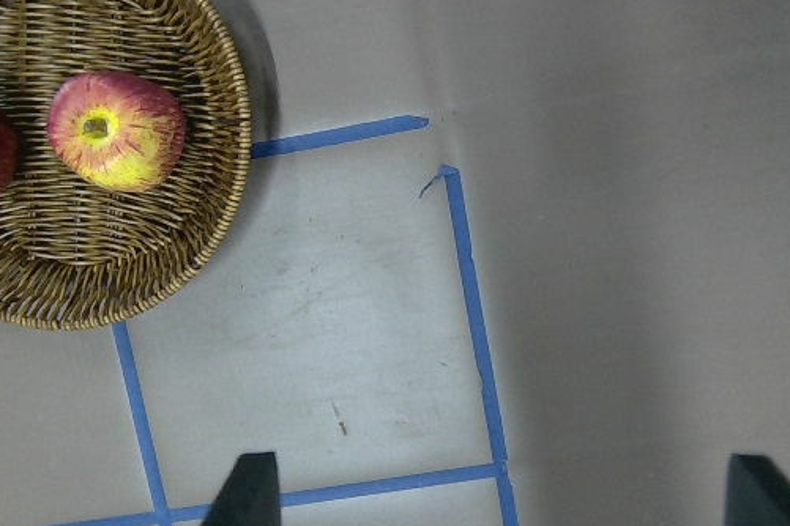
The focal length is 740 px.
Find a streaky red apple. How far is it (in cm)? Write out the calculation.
Location: (115, 123)
Edges: (97, 185), (134, 76)
Size in the image = sqrt((134 - 97)**2 + (185 - 76)**2) = 115 px
True size ~ 6.3 cm
Depth = focal length * true size / size in the image = 740 * 6.3 / 115 = 40.5 cm
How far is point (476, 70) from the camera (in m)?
0.45
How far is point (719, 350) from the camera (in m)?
0.47
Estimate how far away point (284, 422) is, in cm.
48.7
